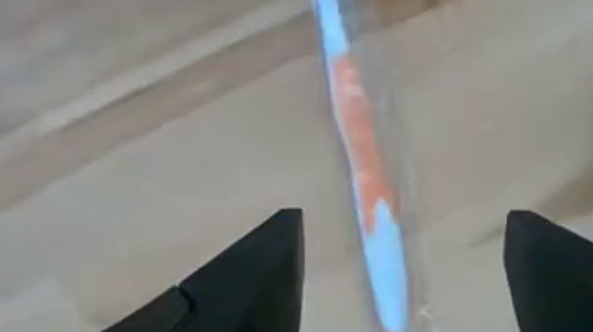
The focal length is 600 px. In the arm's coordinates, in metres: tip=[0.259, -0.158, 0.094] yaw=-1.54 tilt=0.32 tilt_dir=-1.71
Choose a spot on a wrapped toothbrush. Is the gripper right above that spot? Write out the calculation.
Wrapped toothbrush: pixel (349, 110)
Where the gripper would land: (299, 95)
Error right in the picture ≈ 0.015 m
Error up in the picture ≈ -0.005 m
Picture right, in the arm's axes = (cos(yaw), sin(yaw)) = (cos(-1.54), sin(-1.54)) = (0.031, -1.000)
Picture up, in the arm's axes = (-sin(yaw), cos(yaw)) = (1.000, 0.031)
Move = error right * picture right + error up * picture up = 0.015 * (0.031, -1.000) + (-0.005) * (1.000, 0.031) = (-0.005, -0.015) m
Target = tip + move = (0.259, -0.158) + (-0.005, -0.015) = (0.254, -0.173) m
Length of the move = sqrt((-0.005)^2 + (-0.015)^2) = 0.016 m
Lined up (within 0.02 m)? 0.016 < 0.02, so yes
